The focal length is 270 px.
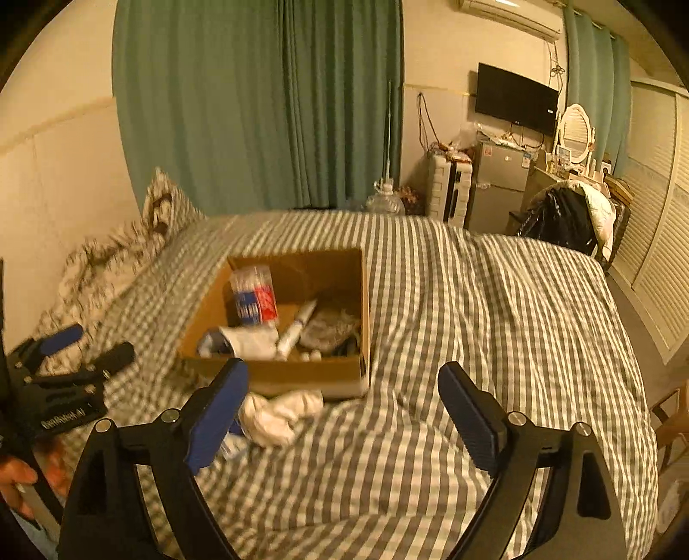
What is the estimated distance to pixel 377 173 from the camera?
77.70 inches

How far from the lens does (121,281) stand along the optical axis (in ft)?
1.40

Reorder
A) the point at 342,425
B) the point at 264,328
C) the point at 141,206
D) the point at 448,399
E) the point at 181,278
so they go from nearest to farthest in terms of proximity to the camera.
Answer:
the point at 448,399 < the point at 342,425 < the point at 264,328 < the point at 181,278 < the point at 141,206

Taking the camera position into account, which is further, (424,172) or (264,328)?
(424,172)

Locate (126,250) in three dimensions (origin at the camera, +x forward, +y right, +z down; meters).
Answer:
(0.496, -0.543, -0.096)

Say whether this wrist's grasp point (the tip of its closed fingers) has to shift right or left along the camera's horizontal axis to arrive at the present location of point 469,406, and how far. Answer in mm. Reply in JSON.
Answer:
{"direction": "right", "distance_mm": 42}

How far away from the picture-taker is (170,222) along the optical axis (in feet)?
1.81

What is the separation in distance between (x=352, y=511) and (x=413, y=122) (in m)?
2.13

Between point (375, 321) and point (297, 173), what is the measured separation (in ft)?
6.25

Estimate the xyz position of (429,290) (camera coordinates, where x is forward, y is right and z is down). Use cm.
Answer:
(42.0, 14.2, 0.4)

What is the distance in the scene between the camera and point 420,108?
5.163ft

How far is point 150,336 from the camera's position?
1.270ft

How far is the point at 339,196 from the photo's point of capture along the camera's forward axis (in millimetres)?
2123

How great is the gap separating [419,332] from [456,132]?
74.58 inches

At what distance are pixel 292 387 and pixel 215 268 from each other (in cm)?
35.9

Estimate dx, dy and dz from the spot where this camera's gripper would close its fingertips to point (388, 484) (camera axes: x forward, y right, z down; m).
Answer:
(0.070, 0.041, 0.150)

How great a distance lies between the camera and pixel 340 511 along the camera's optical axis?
0.622ft

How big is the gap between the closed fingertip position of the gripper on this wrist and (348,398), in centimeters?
19.6

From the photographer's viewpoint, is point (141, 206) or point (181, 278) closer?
point (181, 278)

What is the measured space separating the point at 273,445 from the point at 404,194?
179.9 centimetres

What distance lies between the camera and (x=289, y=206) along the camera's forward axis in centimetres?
210.5

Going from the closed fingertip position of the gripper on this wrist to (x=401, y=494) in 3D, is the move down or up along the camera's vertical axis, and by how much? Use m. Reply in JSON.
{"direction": "down", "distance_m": 0.155}

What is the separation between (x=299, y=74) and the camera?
4.806 ft

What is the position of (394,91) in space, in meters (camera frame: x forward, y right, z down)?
(1.536, 0.373, -1.441)

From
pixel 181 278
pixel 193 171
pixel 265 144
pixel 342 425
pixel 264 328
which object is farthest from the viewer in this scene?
pixel 265 144

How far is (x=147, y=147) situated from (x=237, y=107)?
75.7 centimetres

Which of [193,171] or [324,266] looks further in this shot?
[193,171]
